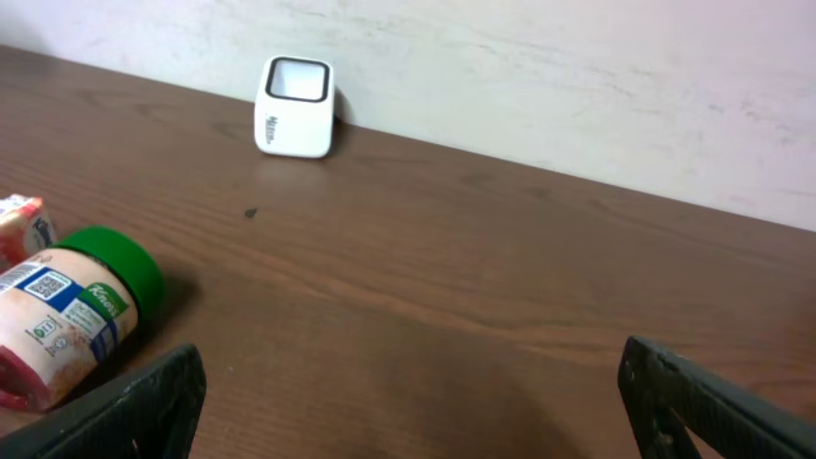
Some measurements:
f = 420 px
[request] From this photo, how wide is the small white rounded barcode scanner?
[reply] 8.6 cm.
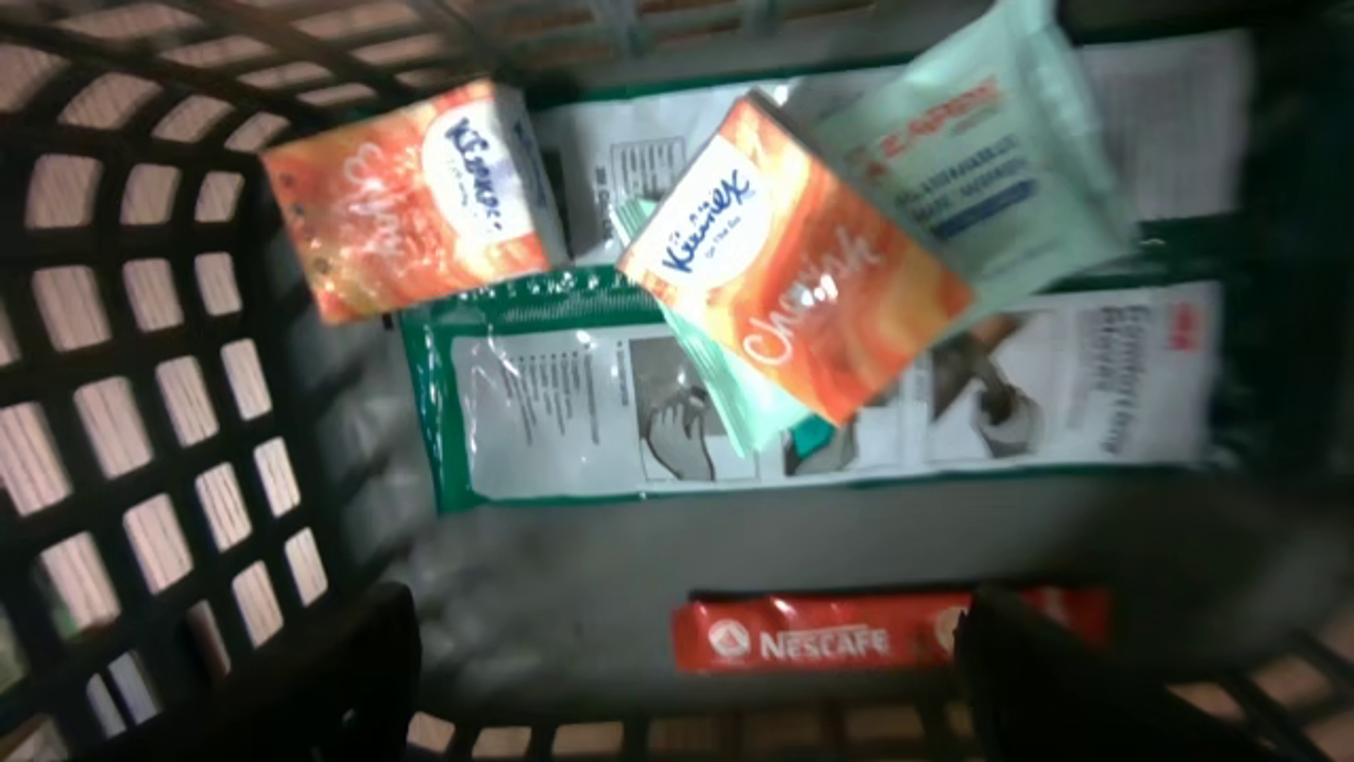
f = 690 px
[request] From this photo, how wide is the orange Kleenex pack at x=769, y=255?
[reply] 5.0 cm.
